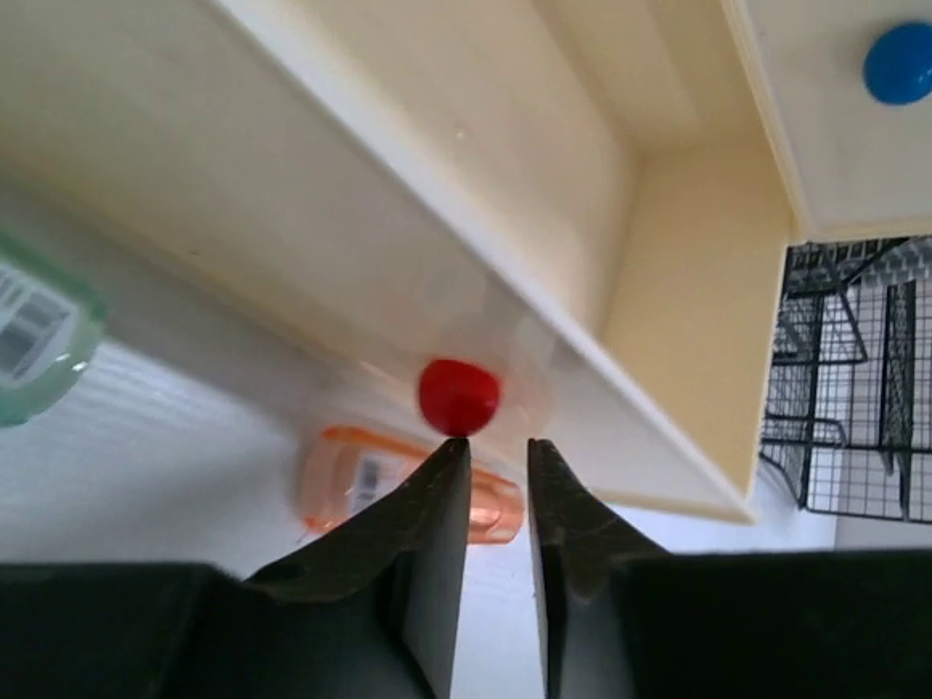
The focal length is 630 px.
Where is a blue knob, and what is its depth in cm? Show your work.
Position in the image: (908, 58)
Endpoints: (890, 30), (924, 97)
Size in the image = sqrt((924 - 890)^2 + (97 - 30)^2) = 75 px
Actual size: about 1.9 cm
Distance = focal length * actual size / size in the image = 630 * 1.9 / 75 = 16.0 cm
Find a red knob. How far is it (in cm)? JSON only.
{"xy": [458, 392], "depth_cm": 13.2}
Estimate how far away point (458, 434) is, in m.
0.144
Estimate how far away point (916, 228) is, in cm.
22.0
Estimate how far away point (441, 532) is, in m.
0.089
